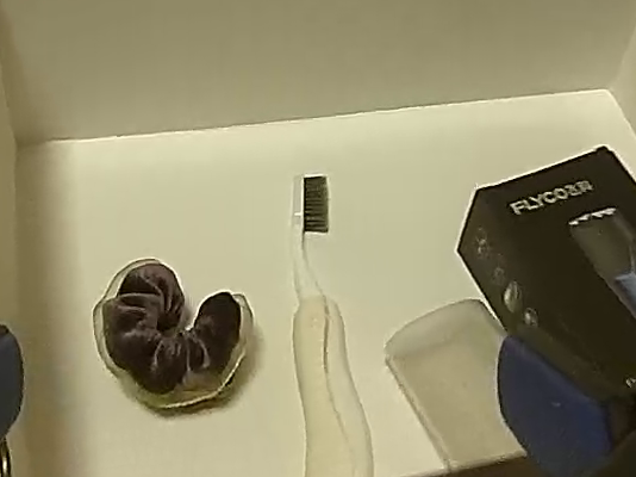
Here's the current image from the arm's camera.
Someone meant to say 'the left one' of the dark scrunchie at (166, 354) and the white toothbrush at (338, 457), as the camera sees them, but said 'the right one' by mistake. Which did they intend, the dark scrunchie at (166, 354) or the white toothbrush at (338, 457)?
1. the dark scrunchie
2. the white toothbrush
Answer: 1
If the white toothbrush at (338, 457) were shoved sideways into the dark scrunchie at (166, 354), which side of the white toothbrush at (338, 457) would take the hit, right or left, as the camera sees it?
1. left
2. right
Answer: 1
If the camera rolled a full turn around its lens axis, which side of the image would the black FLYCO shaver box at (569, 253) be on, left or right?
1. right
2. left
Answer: 1
